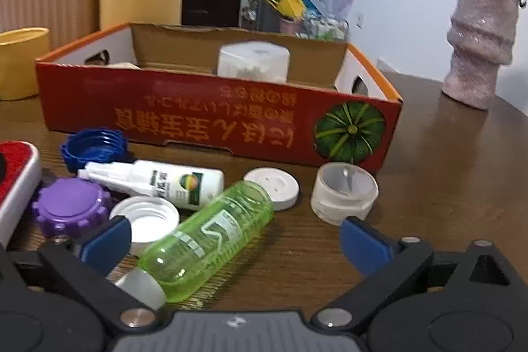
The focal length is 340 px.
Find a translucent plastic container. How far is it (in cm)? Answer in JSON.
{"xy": [178, 263], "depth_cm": 14.9}
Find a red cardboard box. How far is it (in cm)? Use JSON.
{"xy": [335, 109], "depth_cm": 25.3}
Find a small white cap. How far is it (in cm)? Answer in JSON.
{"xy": [280, 186], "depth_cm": 24.1}
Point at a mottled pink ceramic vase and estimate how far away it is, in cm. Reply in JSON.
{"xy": [483, 31], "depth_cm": 43.1}
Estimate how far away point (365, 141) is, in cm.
26.3
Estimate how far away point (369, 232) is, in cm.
10.9
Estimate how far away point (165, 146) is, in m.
0.29
